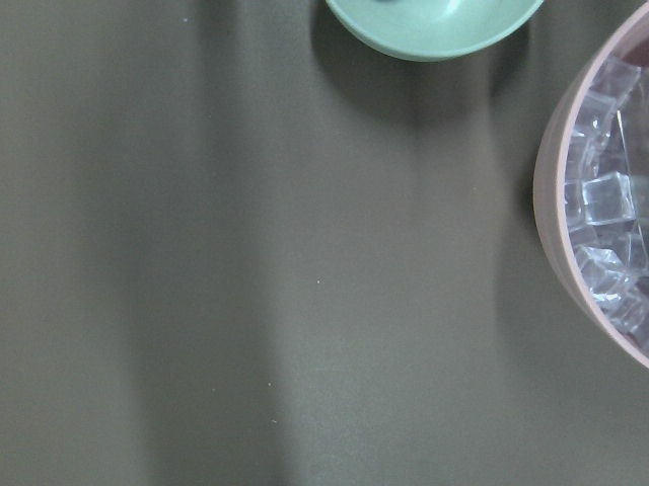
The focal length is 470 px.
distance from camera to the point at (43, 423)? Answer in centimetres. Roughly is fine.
The camera is 31 centimetres from the point at (43, 423).
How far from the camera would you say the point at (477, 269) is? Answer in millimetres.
Looks like 306 millimetres.
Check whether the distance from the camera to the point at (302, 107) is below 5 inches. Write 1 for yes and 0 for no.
0
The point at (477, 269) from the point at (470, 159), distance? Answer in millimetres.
I get 72 millimetres.
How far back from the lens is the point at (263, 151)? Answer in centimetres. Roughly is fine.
It's roughly 30 centimetres from the lens.
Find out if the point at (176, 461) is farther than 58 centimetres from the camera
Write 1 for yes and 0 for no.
0
